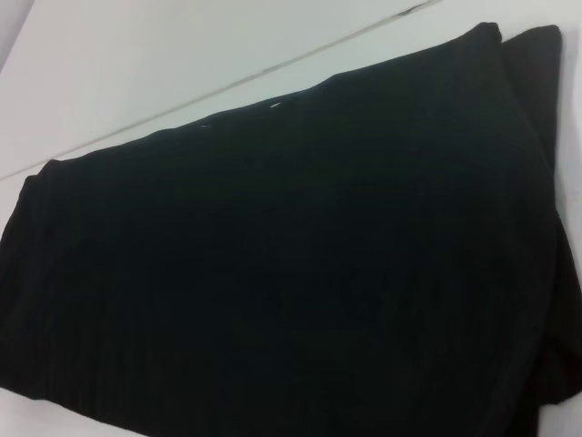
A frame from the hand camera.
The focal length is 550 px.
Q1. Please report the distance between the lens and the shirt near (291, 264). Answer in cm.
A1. Approximately 30.0 cm.

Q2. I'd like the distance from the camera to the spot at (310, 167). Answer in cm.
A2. 32.8 cm, roughly.

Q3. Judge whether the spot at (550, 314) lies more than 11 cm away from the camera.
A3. yes

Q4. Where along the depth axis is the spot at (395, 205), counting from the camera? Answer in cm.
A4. That's 27.6 cm.

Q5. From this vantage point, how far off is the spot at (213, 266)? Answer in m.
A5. About 0.341 m from the camera.

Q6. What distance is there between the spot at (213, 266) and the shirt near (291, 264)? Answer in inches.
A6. About 2.5 in.

